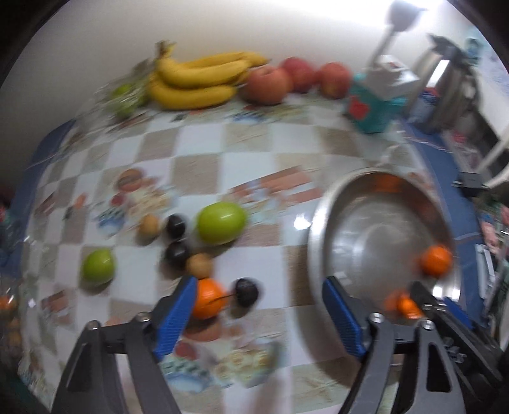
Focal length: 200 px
What would you say the width of the dark fruit seen at 246,292 is (cm)? Leave out the unit. 2.1
What is the direct line distance between the teal box seen at 372,114 and the dark fruit seen at 246,292 (cm)? Leave out the unit. 31.0
which is deeper the dark fruit seen at 246,292 or the teal box seen at 372,114 teal box
